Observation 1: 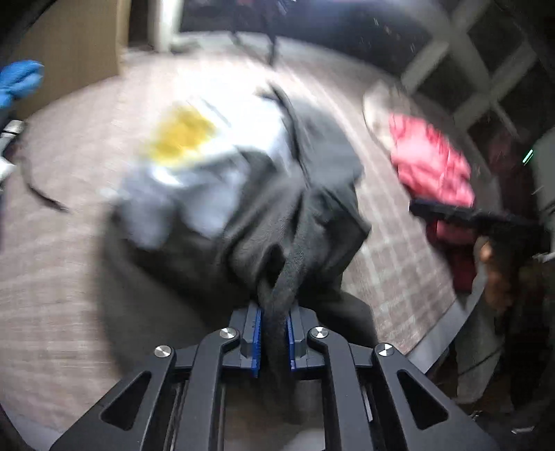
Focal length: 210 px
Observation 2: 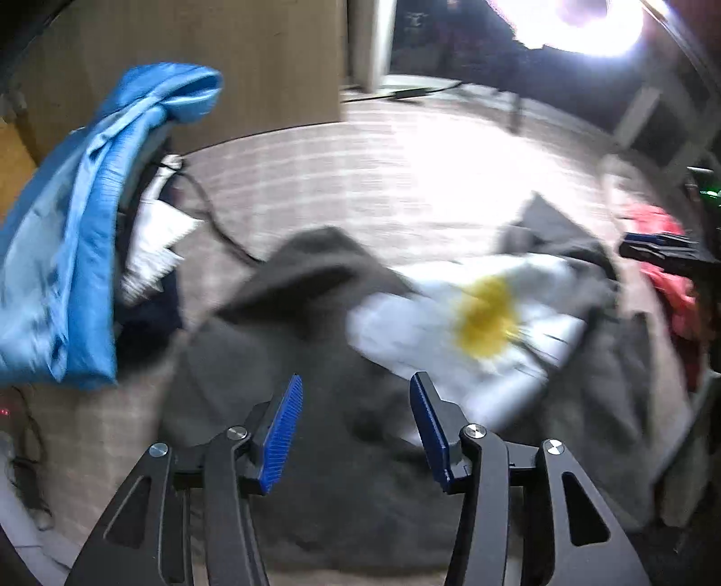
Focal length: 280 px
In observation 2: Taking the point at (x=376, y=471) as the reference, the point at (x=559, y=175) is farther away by 14 cm.
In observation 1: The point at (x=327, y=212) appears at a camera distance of 11 cm.
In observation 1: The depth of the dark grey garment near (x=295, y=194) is 11 cm.
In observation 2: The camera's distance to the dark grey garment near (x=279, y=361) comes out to 17 cm.
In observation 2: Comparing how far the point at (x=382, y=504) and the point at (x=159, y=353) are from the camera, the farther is the point at (x=159, y=353).
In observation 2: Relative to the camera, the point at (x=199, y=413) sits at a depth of 15 cm.
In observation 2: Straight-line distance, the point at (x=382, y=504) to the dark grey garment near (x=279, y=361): 11 cm.
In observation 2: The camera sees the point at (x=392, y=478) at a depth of 14 cm.
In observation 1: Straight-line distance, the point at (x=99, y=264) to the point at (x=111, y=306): 4 cm.
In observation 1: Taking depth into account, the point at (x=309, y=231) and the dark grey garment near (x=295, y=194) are 2 cm apart.
